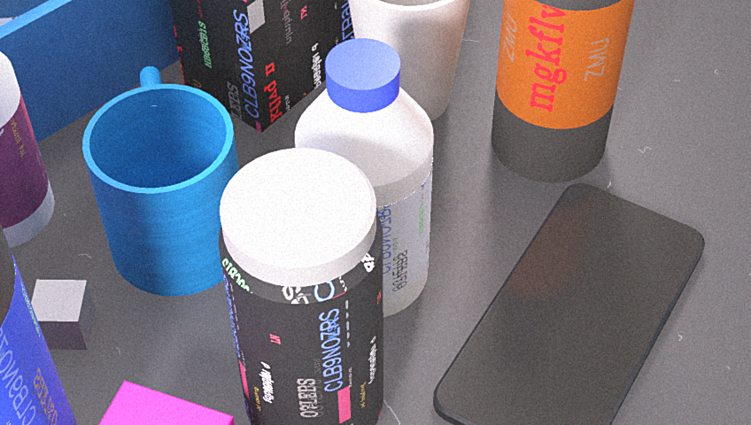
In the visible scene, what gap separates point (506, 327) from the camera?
0.565 m

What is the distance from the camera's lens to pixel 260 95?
635mm

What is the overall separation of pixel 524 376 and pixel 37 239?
24.9cm

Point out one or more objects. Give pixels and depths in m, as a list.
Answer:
- phone (572,316): 0.568 m
- jar (305,289): 0.438 m

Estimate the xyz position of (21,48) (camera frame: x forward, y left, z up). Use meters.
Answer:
(0.606, 0.174, 0.081)

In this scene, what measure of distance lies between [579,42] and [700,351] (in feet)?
0.496

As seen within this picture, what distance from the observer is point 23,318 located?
407 mm

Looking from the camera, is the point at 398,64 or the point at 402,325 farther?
the point at 402,325

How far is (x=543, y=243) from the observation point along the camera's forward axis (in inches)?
23.47

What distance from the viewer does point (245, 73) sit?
626 millimetres

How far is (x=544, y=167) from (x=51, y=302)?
9.80 inches

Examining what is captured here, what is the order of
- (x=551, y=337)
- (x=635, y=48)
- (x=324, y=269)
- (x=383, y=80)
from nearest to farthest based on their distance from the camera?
(x=324, y=269) → (x=383, y=80) → (x=551, y=337) → (x=635, y=48)

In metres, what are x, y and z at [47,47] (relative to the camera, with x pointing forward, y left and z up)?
(0.618, 0.164, 0.083)

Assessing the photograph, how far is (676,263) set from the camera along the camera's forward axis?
588 millimetres

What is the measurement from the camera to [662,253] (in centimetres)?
59.1

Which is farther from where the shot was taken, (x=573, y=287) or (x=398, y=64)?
(x=573, y=287)

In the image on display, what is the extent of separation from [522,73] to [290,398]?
0.198 meters

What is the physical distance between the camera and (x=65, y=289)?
56.2 centimetres
